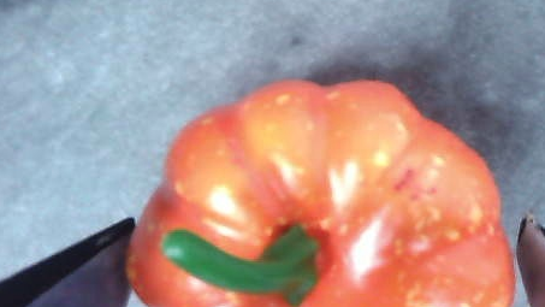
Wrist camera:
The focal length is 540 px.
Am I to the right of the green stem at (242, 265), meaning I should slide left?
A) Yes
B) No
A) Yes
